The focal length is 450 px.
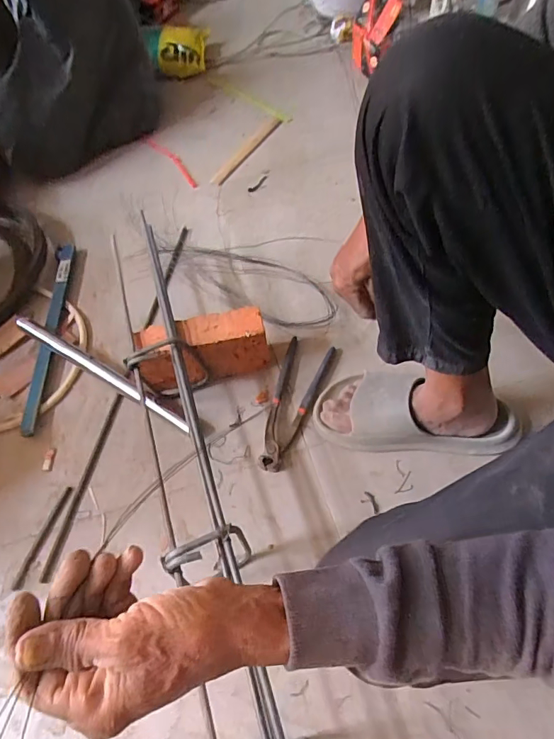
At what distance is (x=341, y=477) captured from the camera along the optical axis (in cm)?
61.8

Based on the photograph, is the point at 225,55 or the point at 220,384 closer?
the point at 220,384

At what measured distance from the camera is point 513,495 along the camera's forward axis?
363mm

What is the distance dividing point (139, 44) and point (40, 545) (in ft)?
3.56

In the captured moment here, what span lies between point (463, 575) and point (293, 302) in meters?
0.57

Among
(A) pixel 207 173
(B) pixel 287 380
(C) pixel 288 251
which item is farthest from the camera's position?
(A) pixel 207 173

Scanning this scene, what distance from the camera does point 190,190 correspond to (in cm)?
95.8

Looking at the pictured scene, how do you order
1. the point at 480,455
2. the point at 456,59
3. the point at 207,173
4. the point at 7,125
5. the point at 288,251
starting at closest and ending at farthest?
the point at 456,59
the point at 480,455
the point at 288,251
the point at 7,125
the point at 207,173

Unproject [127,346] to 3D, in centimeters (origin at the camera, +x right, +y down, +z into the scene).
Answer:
(-24.3, -3.4, 75.5)

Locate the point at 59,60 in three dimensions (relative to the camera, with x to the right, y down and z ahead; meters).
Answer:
(-0.412, -0.584, 0.932)

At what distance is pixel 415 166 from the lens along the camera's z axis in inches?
12.24

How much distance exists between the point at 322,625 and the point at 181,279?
680mm

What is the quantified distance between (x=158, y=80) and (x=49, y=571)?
111.7cm

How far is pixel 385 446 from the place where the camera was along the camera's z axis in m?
0.62

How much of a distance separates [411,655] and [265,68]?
128.0 centimetres

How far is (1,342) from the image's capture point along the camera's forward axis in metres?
0.78

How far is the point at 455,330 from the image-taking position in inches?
17.72

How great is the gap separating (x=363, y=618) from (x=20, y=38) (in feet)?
3.52

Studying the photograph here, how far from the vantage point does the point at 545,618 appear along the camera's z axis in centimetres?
25.3

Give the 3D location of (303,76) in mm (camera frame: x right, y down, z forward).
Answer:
(66, -690, 1139)

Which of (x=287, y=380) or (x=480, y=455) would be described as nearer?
(x=480, y=455)

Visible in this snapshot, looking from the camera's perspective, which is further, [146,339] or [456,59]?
[146,339]

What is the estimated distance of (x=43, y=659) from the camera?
23.7cm
